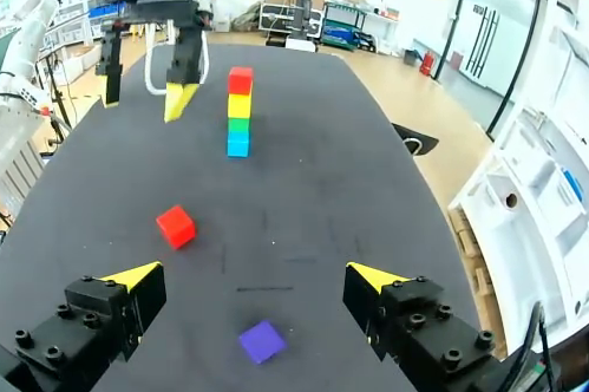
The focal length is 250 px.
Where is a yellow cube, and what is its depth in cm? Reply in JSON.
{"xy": [239, 104], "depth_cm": 33.3}
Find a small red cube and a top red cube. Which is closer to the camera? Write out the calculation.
Small red cube: at (178, 228), depth ≈ 24.7 cm
Top red cube: at (241, 76), depth ≈ 31.3 cm
Depths: 24.7 < 31.3
Closer to the camera: small red cube
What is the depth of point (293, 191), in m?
0.338
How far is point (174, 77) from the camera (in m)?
0.191
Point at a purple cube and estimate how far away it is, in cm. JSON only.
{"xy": [262, 341], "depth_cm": 17.7}
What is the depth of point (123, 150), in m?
0.361
